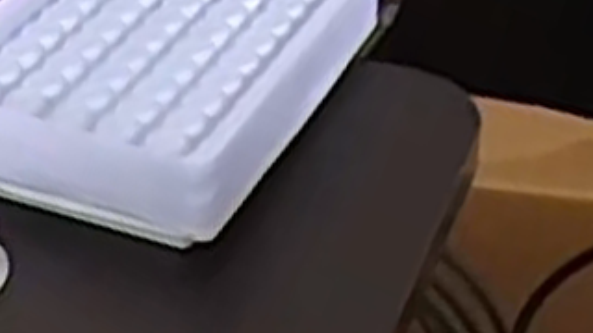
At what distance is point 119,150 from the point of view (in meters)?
0.387

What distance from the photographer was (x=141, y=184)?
38.5cm

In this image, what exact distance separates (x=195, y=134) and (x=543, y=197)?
318mm

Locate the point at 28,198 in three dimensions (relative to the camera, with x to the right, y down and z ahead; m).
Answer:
(-0.078, 0.009, 0.415)

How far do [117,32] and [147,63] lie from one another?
2.0cm

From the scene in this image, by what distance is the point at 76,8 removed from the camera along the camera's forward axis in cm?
45.0

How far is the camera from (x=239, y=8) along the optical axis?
1.479 feet

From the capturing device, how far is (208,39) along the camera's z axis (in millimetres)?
437

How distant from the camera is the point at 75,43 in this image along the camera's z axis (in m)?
0.435

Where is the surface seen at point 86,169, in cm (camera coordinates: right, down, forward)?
(-5.8, 0.1, 39.2)

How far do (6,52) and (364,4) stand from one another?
4.65 inches

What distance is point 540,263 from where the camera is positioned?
692mm

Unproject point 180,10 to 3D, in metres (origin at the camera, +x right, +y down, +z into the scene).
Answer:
(-0.037, -0.049, 0.452)

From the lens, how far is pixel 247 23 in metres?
0.444

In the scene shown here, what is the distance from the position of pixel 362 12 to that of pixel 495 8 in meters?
0.449

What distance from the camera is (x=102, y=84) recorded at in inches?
16.46
